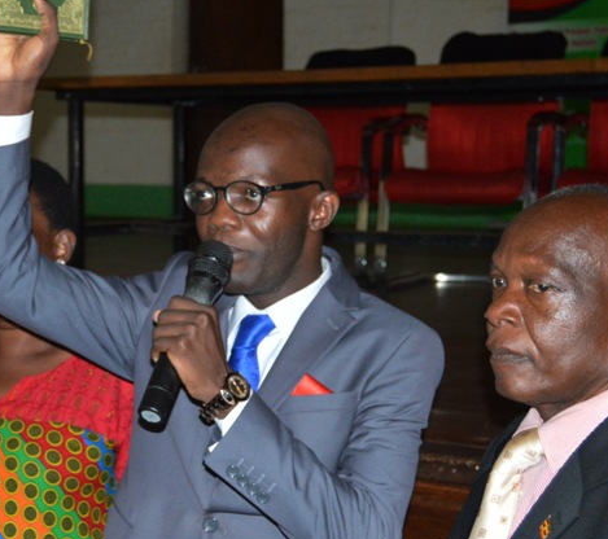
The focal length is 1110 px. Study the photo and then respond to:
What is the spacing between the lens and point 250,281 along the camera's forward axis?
165 cm

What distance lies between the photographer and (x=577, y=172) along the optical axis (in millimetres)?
4518

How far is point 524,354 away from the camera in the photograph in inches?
51.7

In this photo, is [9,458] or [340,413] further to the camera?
[9,458]

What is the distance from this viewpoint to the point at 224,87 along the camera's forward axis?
4763 mm

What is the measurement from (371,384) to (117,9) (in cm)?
913

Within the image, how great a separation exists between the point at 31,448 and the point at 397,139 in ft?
12.2

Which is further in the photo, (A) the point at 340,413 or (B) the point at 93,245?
(B) the point at 93,245

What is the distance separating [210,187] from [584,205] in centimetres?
59

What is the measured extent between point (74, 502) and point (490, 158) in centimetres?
357

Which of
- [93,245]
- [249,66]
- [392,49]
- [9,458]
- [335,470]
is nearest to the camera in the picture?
[335,470]

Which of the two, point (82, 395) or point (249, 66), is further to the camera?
point (249, 66)

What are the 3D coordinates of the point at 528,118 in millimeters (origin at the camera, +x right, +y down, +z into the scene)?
(1019, -686, 5020)

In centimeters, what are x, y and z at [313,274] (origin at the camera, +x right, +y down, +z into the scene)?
(1, 1, 174)

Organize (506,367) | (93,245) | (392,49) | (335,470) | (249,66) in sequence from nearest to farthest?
(506,367)
(335,470)
(392,49)
(93,245)
(249,66)

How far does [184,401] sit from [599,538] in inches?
27.0

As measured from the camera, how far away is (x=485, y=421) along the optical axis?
8.73 ft

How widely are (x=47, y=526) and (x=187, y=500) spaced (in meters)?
0.41

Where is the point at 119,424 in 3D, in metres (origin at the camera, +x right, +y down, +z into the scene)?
(-0.32, 0.27, 1.94)

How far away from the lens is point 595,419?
1.28 meters

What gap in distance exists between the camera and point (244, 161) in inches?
65.5

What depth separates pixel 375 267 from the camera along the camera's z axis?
5.17m

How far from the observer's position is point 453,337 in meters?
3.83
